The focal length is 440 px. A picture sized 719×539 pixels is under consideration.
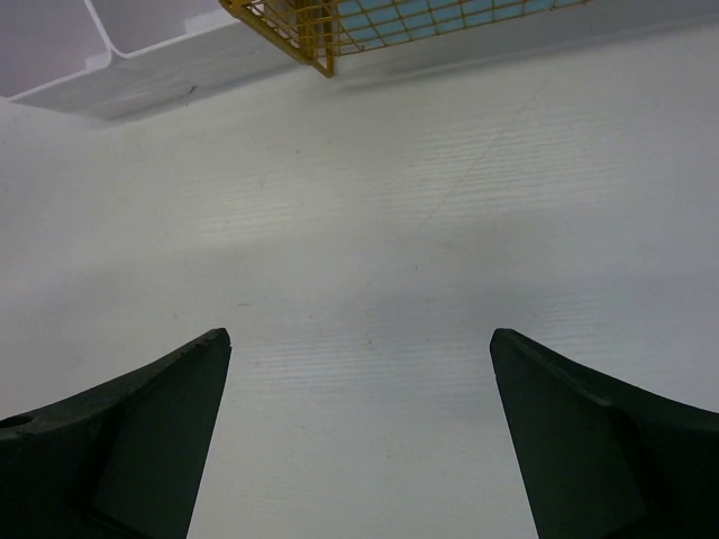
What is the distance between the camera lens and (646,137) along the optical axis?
0.233 meters

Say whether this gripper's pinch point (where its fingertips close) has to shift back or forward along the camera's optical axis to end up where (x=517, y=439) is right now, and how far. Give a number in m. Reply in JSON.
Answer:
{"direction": "back", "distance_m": 0.023}

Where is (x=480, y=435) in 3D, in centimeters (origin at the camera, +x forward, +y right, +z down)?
(28.2, 7.4, 10.4)

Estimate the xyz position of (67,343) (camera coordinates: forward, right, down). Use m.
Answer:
(0.374, -0.254, 0.060)

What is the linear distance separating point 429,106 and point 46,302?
1.159 ft

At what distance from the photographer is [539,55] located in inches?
9.51

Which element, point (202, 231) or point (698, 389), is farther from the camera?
point (202, 231)

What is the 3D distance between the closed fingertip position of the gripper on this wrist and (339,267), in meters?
0.148

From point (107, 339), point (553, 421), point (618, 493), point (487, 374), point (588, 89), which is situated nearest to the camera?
point (618, 493)

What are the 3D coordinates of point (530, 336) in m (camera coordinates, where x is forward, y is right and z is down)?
(0.264, 0.099, 0.038)

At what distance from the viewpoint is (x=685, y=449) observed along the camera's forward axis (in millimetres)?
61

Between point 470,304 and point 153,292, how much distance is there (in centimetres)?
23.8

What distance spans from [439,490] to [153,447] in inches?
9.70

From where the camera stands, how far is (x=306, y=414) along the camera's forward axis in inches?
12.45

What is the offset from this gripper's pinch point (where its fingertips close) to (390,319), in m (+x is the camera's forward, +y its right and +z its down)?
(0.139, 0.018, 0.007)

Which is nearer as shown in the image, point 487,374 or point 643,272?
point 643,272

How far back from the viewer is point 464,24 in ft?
0.813

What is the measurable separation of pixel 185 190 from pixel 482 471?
11.06 inches

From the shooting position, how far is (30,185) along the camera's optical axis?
0.360 m

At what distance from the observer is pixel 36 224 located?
14.35 inches

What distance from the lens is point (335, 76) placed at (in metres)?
0.276

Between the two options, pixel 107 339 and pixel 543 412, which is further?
pixel 107 339

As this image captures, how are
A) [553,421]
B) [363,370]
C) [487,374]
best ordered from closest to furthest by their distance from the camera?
[553,421]
[487,374]
[363,370]

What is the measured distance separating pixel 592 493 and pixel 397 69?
0.804ft

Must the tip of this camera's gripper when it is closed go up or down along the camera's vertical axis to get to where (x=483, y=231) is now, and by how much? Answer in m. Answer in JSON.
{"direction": "up", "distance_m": 0.048}

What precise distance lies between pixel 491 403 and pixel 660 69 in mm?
208

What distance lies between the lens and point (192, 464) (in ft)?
0.383
